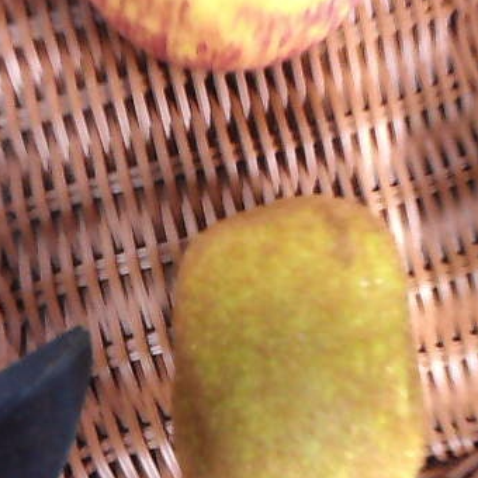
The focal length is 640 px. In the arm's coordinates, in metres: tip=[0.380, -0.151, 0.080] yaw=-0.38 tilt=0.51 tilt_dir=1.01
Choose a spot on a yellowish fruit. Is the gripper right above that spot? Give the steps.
Yellowish fruit: pixel (297, 363)
Going straight down, the gripper lands at: (303, 341)
Offset right in the picture ≈ -0.002 m
Offset up in the picture ≈ -0.004 m
Picture right, in the arm's axes = (cos(yaw), sin(yaw)) = (cos(-0.38), sin(-0.38)) = (0.929, -0.371)
Picture up, in the arm's axes = (-sin(yaw), cos(yaw)) = (0.371, 0.929)
Move = offset right · picture right + offset up · picture up = -0.002 · (0.929, -0.371) + (-0.004) · (0.371, 0.929) = (-0.003, -0.003) m
Goal = tip + move = (0.380, -0.151) + (-0.003, -0.003) = (0.377, -0.154) m
Length of the move = √((-0.003)² + (-0.003)²) = 0.004 m
Lined up (within 0.02 m)? 0.004 < 0.02, so yes
